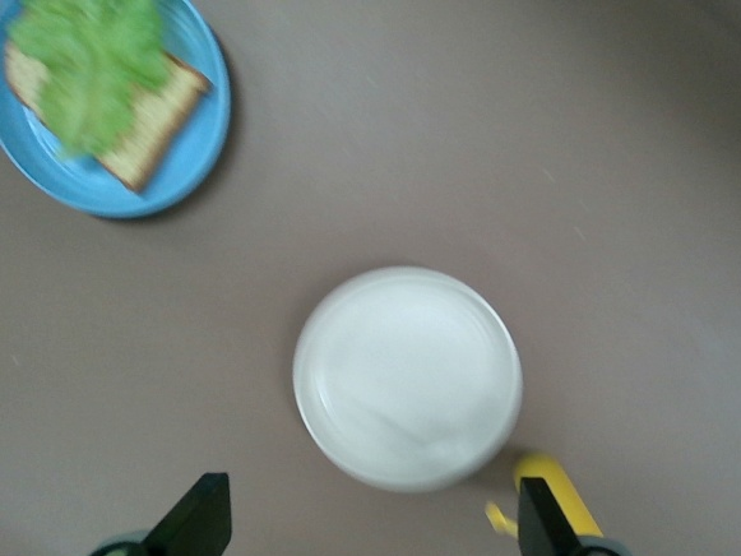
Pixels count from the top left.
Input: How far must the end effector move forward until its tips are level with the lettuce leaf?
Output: 242 mm
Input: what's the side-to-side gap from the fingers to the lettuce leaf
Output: Left by 228 mm
